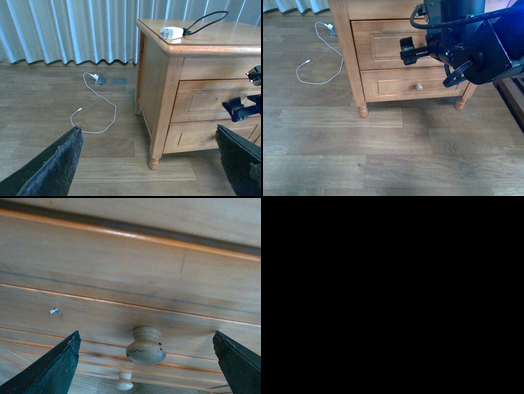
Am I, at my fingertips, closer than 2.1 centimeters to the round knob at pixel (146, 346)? yes
